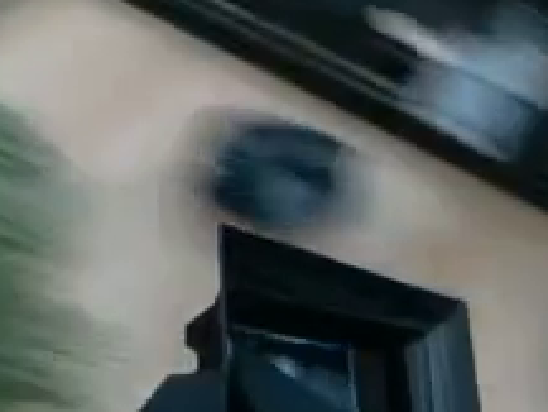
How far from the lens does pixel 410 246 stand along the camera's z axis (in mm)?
488

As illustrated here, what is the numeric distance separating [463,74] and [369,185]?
4.98 inches

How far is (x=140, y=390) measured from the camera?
0.372 m

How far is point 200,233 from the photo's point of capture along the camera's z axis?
44.7 centimetres

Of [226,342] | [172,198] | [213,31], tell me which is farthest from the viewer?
[213,31]

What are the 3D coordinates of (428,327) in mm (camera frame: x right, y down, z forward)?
(23, 19, 133)

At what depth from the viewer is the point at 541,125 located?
54.4cm

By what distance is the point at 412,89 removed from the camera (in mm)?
567

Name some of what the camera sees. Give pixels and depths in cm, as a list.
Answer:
- small square black plate (387, 347): 12.9 cm

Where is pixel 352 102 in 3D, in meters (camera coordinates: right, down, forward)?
(0.048, -0.067, 0.552)

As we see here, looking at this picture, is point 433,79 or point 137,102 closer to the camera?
point 137,102

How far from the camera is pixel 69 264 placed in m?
0.406

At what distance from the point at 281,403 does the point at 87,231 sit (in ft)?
1.149

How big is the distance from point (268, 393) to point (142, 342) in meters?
0.307

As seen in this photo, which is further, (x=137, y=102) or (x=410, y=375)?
(x=137, y=102)

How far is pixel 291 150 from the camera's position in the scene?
507mm

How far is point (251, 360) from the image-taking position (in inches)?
4.12

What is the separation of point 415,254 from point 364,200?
44 mm
